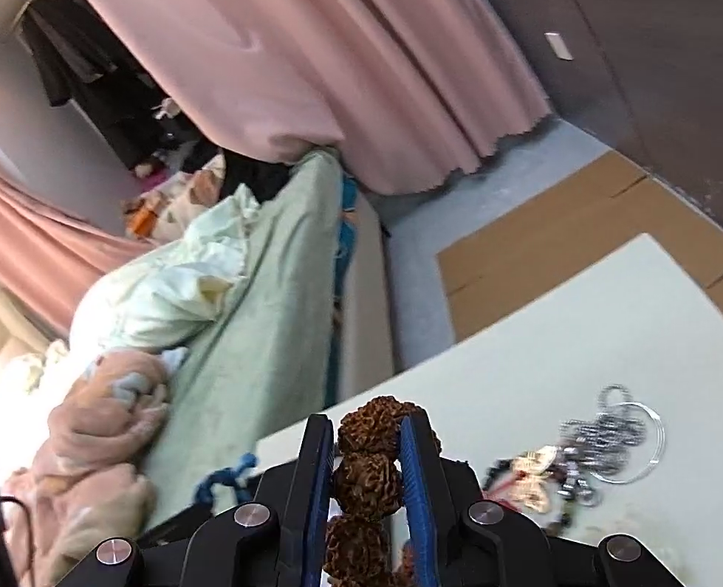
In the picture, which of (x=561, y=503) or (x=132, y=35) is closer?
(x=561, y=503)

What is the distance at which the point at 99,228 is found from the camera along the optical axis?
1.825 metres

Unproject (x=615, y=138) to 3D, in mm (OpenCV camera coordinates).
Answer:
(733, -457, 1118)

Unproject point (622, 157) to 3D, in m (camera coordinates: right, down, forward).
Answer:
(0.768, -0.409, 1.146)

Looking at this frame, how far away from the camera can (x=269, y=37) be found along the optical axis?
4.572 ft

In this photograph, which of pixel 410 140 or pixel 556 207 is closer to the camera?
pixel 556 207

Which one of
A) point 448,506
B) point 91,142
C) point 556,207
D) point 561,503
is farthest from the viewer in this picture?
point 91,142

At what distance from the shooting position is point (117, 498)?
0.477 metres

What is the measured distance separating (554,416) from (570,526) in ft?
0.263

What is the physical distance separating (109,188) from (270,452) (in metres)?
2.272

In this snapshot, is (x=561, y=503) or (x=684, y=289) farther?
(x=684, y=289)

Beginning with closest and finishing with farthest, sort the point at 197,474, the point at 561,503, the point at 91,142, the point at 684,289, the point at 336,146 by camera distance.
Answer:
the point at 561,503
the point at 684,289
the point at 197,474
the point at 336,146
the point at 91,142

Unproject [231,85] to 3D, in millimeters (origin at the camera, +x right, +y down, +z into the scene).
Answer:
(-438, -709, 1386)

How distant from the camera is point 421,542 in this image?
0.074 m

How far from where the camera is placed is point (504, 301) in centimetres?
107.0

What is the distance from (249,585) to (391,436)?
2.37 inches

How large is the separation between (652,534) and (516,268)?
1.006 meters

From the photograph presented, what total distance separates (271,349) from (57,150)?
212.0 centimetres

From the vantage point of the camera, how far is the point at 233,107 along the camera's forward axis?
4.596 ft

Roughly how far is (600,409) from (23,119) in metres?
2.643

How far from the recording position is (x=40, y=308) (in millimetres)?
1931

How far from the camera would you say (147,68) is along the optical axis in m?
1.296

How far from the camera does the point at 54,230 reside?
5.629 feet
